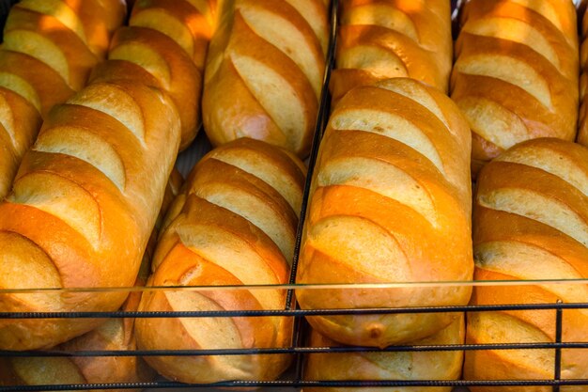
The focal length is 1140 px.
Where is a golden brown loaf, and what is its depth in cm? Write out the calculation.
Pixel: (389, 211)
Opposite edges: (372, 345), (406, 80)
Size in the image = sqrt((406 - 372)^2 + (345 - 80)^2) = 267 px
Physical size ≈ 18.5 cm
Depth = focal length * physical size / size in the image = 1140 * 18.5 / 267 = 79.0 cm
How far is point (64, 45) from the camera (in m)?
1.038
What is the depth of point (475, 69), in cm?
101.3
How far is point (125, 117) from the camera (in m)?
0.901
